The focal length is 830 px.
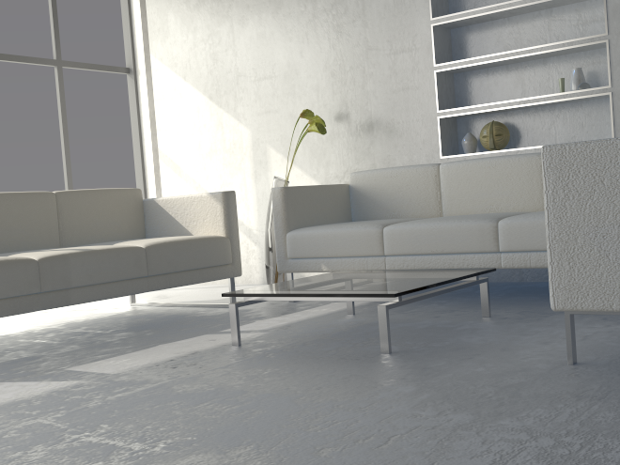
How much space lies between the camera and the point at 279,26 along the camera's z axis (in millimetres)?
5193

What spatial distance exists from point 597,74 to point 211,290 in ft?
8.43

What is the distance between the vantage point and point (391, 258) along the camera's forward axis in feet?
12.7

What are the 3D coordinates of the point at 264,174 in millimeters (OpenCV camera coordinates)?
(-293, -373, 5346)

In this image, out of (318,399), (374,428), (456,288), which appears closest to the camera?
(374,428)

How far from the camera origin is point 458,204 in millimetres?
4297

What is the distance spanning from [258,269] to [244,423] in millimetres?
3541

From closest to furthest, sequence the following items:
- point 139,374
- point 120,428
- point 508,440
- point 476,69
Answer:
point 508,440, point 120,428, point 139,374, point 476,69

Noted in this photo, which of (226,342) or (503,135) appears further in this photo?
(503,135)

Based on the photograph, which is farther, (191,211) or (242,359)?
(191,211)

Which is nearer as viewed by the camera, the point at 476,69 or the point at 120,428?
the point at 120,428

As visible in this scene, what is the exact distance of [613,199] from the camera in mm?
2095

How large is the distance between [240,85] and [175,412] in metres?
3.64

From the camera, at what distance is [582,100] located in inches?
171

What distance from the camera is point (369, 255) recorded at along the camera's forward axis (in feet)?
12.9

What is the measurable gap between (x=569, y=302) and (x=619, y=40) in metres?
2.28

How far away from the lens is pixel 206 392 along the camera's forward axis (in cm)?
226

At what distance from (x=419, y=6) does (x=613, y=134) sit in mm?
1291

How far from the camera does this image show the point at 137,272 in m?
3.68

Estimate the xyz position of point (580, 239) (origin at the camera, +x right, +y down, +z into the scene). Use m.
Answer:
(0.69, 0.02, 2.15)

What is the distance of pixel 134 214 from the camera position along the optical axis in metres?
4.47

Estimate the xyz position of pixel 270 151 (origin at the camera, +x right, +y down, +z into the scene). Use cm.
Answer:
(-25, -51, 531)

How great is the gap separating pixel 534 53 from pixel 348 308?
5.56 ft
